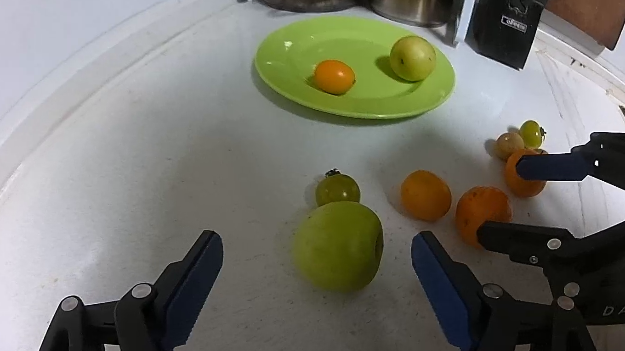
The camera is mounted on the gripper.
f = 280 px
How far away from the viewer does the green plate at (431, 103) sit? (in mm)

Roughly 242 mm.

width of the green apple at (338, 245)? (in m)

Roughly 0.045 m.

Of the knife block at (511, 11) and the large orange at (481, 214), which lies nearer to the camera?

The large orange.

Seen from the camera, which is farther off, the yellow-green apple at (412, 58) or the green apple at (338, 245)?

The yellow-green apple.

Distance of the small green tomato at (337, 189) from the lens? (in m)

Roughly 0.174 m.

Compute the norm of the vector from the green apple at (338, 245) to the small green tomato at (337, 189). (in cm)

Roughly 5.2 cm.

